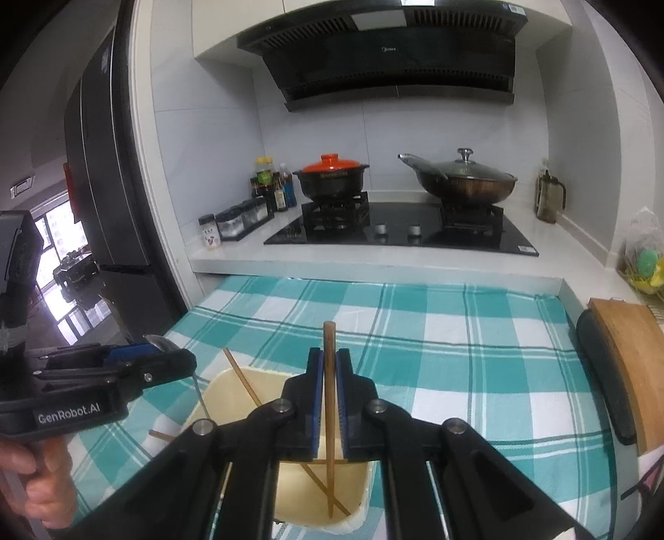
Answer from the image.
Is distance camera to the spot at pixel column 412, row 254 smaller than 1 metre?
Yep.

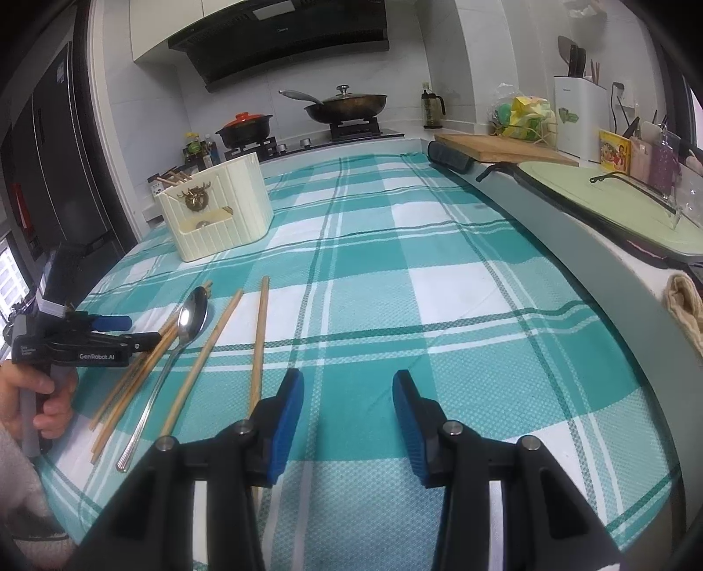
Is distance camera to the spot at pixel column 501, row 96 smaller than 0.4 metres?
Nope.

